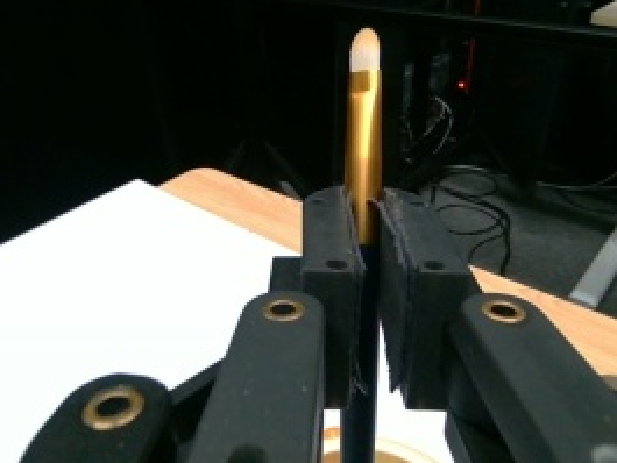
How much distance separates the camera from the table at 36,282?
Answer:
roughly 47.6 centimeters
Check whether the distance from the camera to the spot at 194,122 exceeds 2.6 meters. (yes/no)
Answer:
no
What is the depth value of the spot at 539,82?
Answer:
roughly 154.8 centimeters
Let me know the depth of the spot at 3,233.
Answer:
roughly 99.2 centimeters
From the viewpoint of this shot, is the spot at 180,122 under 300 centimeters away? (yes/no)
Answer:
yes
